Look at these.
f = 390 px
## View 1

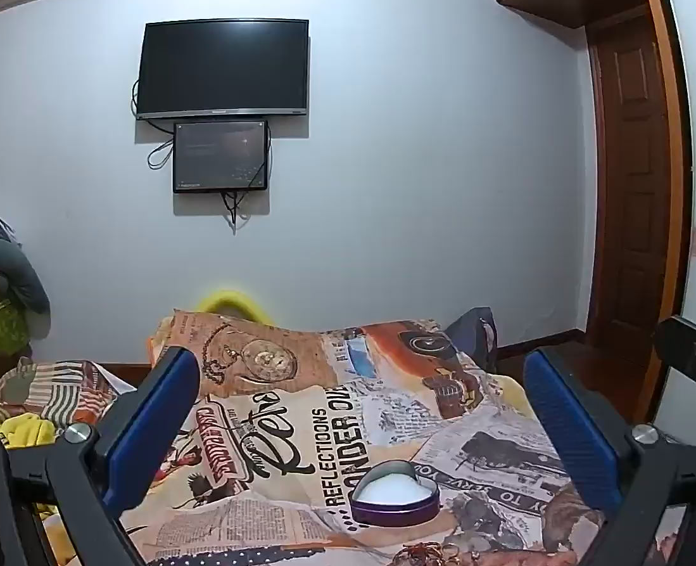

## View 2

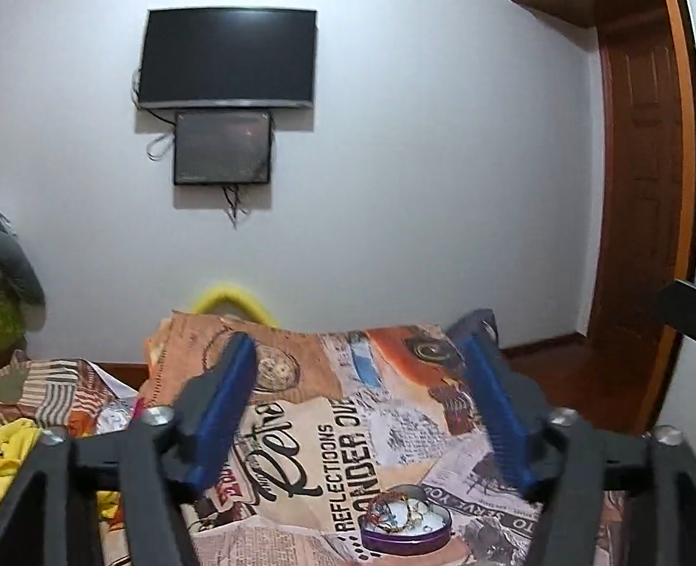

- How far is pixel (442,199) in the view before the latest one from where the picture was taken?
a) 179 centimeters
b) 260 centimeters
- a
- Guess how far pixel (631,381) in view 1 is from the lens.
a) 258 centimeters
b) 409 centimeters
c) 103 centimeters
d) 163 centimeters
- d
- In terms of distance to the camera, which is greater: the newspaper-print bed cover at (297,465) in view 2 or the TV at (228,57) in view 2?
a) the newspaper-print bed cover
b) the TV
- b
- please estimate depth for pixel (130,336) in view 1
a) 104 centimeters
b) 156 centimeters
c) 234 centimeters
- b
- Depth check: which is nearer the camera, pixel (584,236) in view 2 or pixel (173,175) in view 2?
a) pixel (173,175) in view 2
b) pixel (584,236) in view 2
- a
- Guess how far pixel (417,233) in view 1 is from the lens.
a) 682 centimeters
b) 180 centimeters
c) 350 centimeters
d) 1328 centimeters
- b
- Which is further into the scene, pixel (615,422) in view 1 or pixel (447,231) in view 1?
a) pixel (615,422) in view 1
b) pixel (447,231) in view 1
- b
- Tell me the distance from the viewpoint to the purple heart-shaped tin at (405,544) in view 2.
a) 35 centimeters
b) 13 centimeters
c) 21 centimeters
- a
